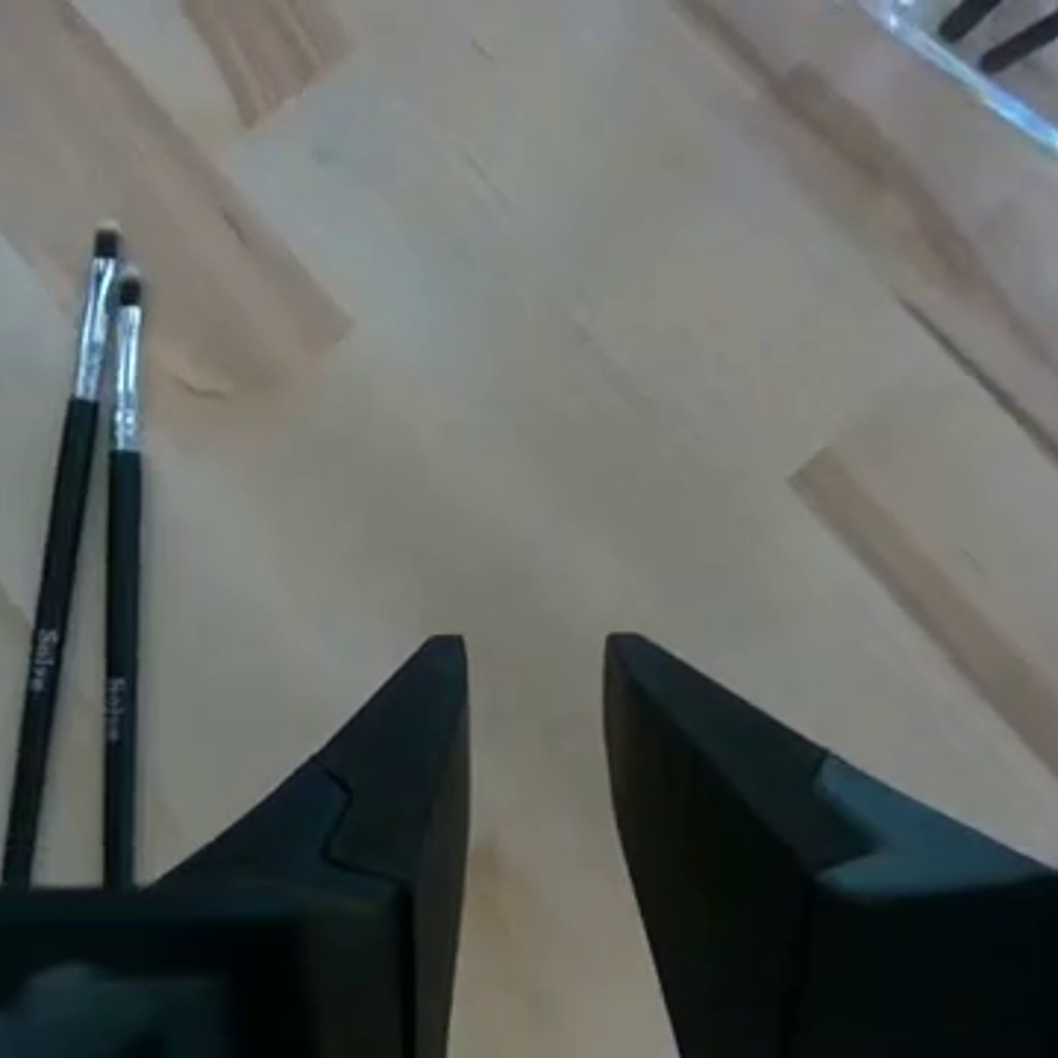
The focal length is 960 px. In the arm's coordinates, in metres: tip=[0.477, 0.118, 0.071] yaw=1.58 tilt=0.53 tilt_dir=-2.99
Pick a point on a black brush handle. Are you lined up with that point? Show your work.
Black brush handle: at (77, 421)
Going straight down, the gripper lands at: (550, 683)
Gap right in the image ~ -0.094 m
Gap up in the image ~ 0.051 m
Image right, in the arm's axes = (cos(yaw), sin(yaw)) = (cos(1.58), sin(1.58)) = (-0.009, 1.000)
Image up, in the arm's axes = (-sin(yaw), cos(yaw)) = (-1.000, -0.009)
Move = gap right * image right + gap up * image up = -0.094 * (-0.009, 1.000) + 0.051 * (-1.000, -0.009) = (-0.050, -0.094) m
New position = tip + move = (0.477, 0.118) + (-0.050, -0.094) = (0.427, 0.024) m
Distance to move = sqrt((-0.050)**2 + (-0.094)**2) = 0.106 m
Lined up (within 0.02 m)? 0.106 >= 0.02, so no
